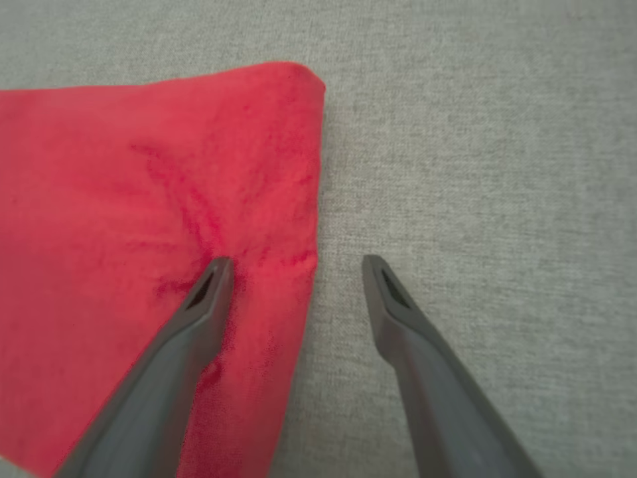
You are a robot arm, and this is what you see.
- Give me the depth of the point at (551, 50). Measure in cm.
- I'd estimate 13.3 cm.
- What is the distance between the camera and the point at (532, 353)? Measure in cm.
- The point at (532, 353) sits about 10.0 cm away.
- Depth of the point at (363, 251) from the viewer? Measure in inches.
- Maybe 4.5 in.
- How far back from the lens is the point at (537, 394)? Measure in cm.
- Estimated at 9.7 cm.
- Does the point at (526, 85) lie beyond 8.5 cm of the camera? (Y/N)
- Y
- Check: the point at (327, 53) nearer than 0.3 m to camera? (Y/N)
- Y
